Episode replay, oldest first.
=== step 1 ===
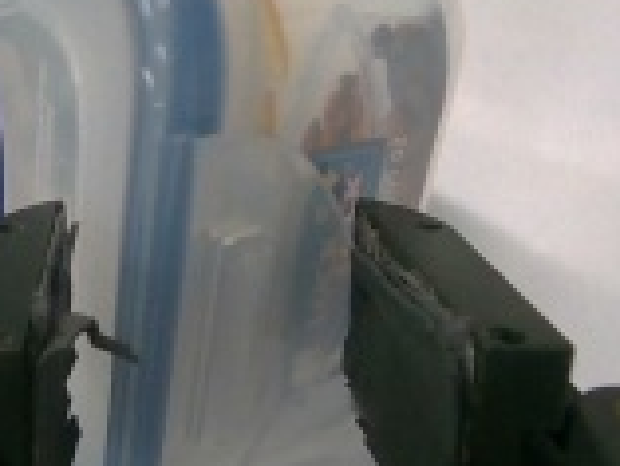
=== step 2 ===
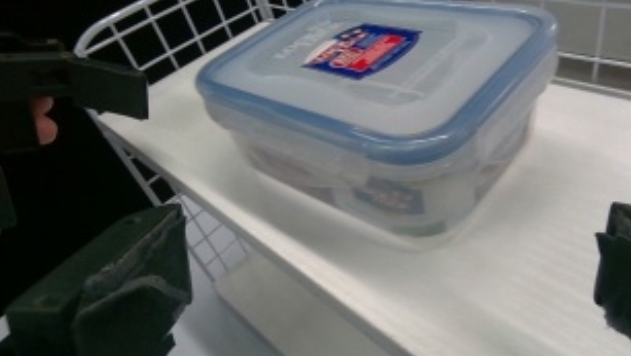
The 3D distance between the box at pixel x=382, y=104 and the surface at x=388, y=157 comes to twenty-three millimetres.
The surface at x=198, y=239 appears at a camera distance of four hundred ninety-nine millimetres.
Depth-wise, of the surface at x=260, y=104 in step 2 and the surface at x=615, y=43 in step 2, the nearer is the surface at x=260, y=104 in step 2.
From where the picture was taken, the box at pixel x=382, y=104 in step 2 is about one hundred forty-one millimetres away.
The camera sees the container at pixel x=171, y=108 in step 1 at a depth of eighty-two millimetres.
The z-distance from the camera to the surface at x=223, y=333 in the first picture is ninety-five millimetres.
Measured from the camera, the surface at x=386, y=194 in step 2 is one hundred forty-three millimetres away.
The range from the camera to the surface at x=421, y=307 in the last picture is one hundred thirty-eight millimetres.
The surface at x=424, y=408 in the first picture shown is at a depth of eighty-three millimetres.
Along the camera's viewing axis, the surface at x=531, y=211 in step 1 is one hundred fifty-six millimetres out.
